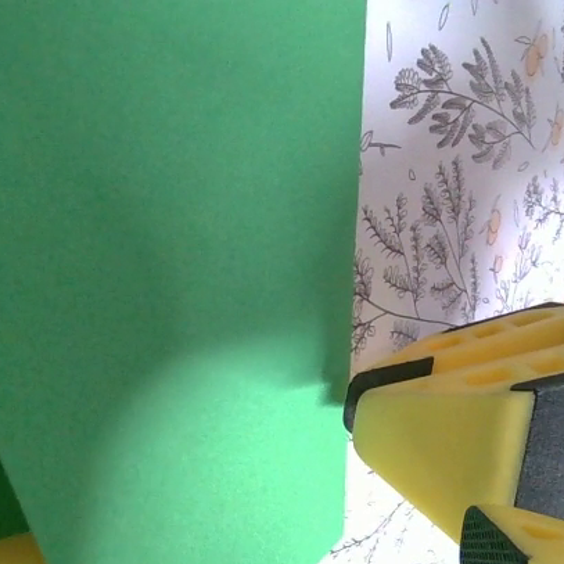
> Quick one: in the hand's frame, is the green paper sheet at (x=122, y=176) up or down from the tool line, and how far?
2.2 inches up
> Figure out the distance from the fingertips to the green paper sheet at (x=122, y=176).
about 2.6 inches
